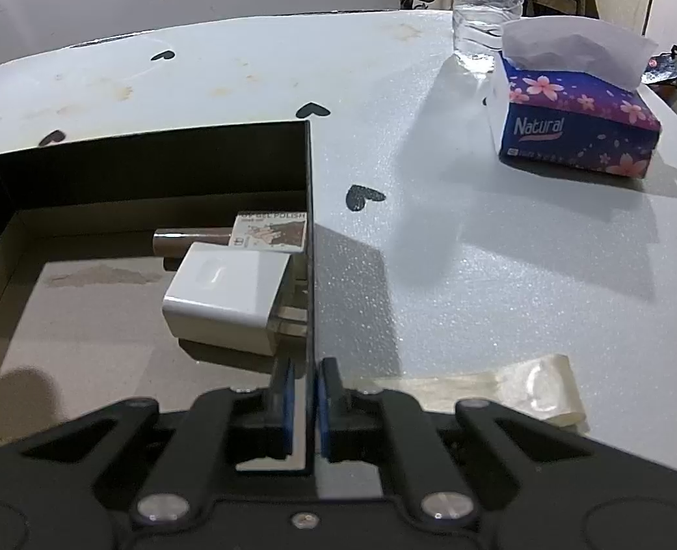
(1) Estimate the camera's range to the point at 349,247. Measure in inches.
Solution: roughly 10.5 in
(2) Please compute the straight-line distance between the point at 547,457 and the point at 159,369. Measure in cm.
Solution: roughly 18.4 cm
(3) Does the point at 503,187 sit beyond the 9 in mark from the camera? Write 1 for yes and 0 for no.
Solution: 1
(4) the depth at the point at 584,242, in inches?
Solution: roughly 10.5 in
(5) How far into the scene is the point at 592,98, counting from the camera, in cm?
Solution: roughly 27.6 cm
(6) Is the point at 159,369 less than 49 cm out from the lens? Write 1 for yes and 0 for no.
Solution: 1
